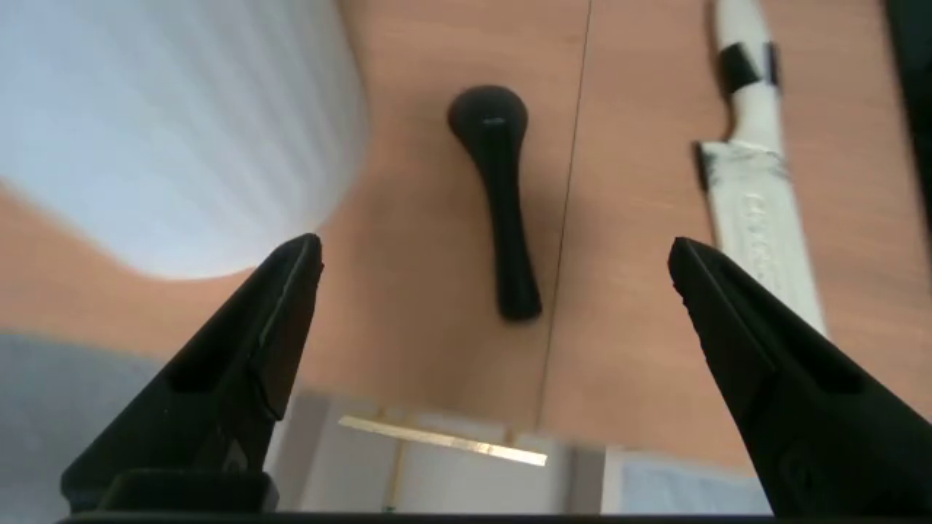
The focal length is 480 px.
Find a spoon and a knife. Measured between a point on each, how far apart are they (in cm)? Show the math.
Spoon: at (498, 204), depth ≈ 25.0 cm
Knife: at (755, 176), depth ≈ 26.3 cm
Difference across the image ≈ 14.4 cm
Depth difference = 26.3 - 25.0 = 1.3 cm
Total distance = sqrt(difference across the image^2 + depth difference^2) = sqrt(14.4^2 + 1.3^2) = 14.5 cm
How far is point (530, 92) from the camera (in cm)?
29.0
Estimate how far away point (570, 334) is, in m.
0.227
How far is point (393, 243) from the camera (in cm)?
24.5
